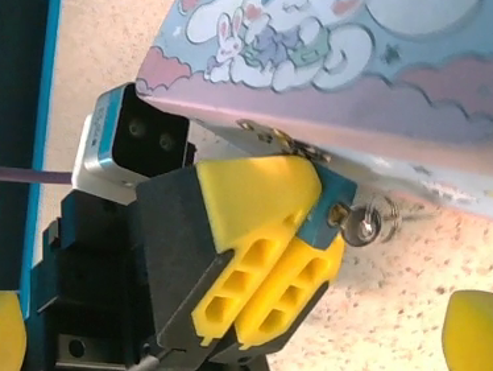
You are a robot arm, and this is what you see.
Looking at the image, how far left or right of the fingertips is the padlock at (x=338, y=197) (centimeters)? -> 3.4 right
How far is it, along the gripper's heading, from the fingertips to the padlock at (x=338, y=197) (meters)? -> 0.068
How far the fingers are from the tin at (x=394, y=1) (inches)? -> 3.6
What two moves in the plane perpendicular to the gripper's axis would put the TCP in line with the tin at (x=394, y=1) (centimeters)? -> 4.3 right, 4.1 up
